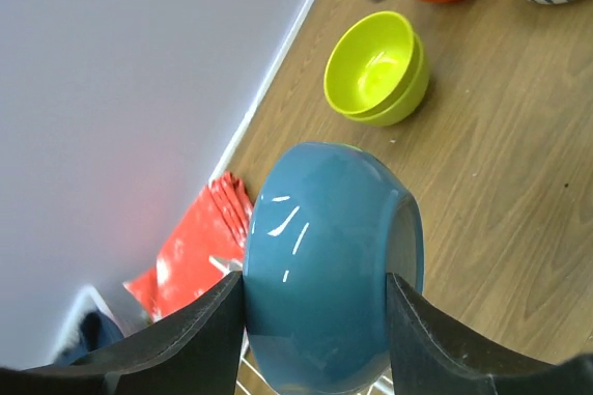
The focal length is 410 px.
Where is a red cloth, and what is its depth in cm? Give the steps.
Pixel: (213, 227)
Opposite edges: (149, 313), (246, 195)
Size in pixels = sqrt((246 - 149)^2 + (313 - 195)^2) = 153 px
Actual size ≈ 23.5 cm
Depth = focal length * actual size / size in pixels = 410 * 23.5 / 153 = 63.0 cm
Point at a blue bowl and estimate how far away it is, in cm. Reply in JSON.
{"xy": [337, 222], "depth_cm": 13.9}
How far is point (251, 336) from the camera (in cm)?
14.2
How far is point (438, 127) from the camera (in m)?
0.440
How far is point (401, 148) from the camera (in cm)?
46.2
